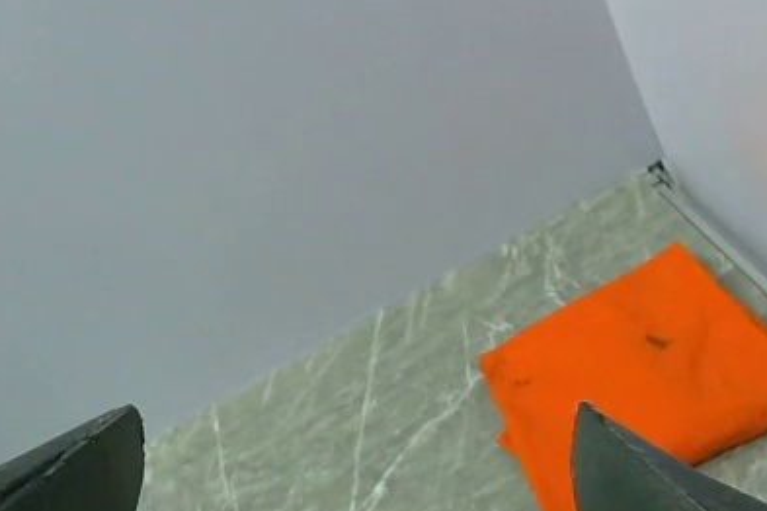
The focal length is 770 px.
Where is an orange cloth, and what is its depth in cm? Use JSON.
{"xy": [662, 348], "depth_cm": 61.2}
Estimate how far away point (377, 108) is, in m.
0.781
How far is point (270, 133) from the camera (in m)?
0.781
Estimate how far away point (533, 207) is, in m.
0.864
